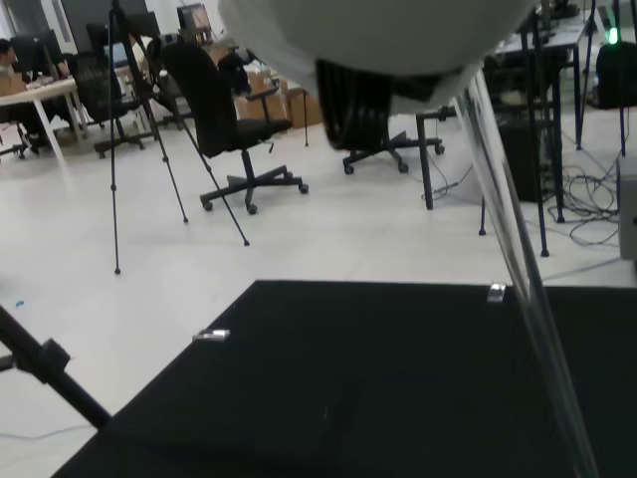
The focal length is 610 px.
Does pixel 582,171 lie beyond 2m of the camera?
yes
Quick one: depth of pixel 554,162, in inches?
105.8in
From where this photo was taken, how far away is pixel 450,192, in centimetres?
323.4cm
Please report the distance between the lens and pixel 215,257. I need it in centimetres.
296.4cm
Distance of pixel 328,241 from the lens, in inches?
114.7in
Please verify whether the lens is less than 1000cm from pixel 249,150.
yes
